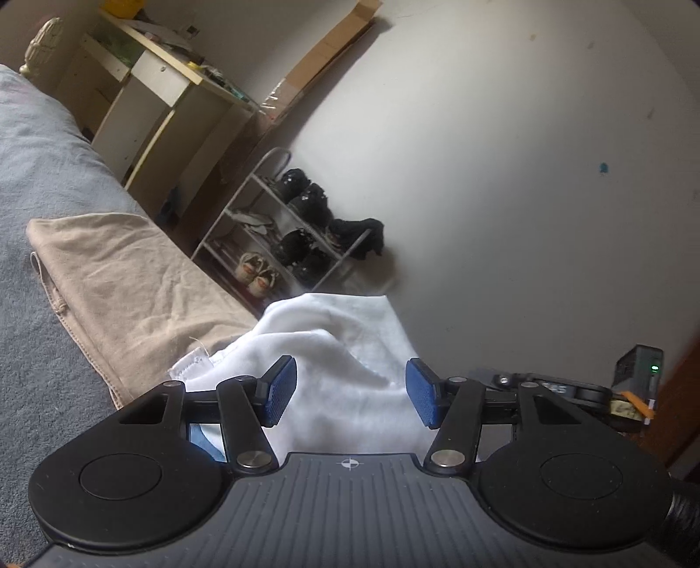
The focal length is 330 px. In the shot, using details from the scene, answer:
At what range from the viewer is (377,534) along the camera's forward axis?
0.141 feet

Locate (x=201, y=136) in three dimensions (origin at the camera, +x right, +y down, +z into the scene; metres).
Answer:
(-0.557, -0.553, 1.032)

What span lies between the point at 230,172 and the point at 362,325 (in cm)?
109.7

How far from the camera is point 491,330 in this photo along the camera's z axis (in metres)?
1.320

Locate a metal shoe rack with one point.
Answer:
(285,227)

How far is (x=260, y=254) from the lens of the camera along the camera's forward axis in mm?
1222

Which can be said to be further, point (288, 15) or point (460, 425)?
point (288, 15)

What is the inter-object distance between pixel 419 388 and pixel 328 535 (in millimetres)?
80

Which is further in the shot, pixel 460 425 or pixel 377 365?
pixel 377 365

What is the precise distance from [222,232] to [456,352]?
109.7 centimetres

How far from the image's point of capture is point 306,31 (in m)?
1.062

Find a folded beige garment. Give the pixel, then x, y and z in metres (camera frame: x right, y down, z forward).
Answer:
(131, 279), at (-0.212, -0.006, 0.262)

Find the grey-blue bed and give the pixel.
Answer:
(44, 153)

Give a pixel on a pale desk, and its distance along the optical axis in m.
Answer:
(166, 96), 0.752 m

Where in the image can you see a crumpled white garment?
(350,349)

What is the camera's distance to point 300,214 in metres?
1.043

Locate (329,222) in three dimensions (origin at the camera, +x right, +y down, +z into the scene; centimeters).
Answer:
(-7.7, -22.4, 113.2)

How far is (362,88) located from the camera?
44.61 inches

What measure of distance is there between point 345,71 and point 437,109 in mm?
401

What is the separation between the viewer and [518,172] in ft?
3.717

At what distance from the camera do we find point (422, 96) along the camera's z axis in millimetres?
1111

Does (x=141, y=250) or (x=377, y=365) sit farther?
(x=141, y=250)
